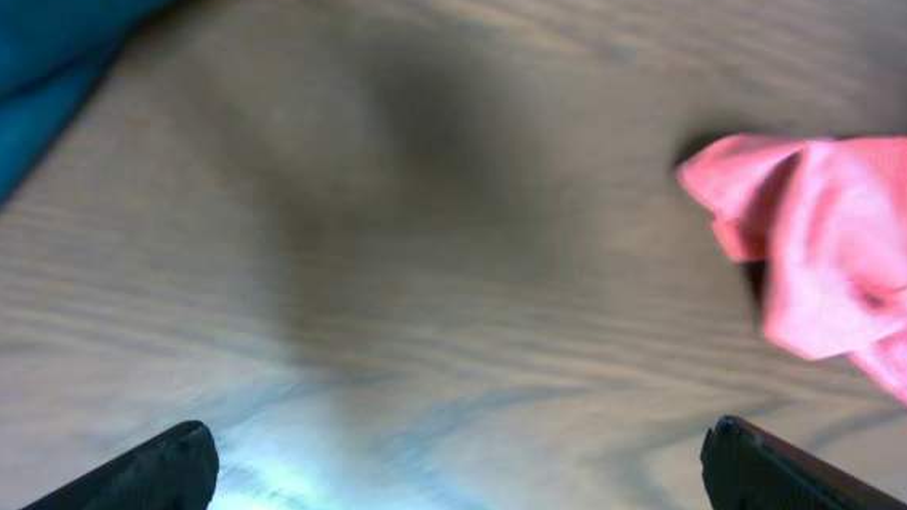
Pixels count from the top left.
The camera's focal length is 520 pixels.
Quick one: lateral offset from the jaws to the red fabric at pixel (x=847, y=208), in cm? Right: 19.1 centimeters
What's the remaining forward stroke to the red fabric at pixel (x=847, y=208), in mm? 171 millimeters
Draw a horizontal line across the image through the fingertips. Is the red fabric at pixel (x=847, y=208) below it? No
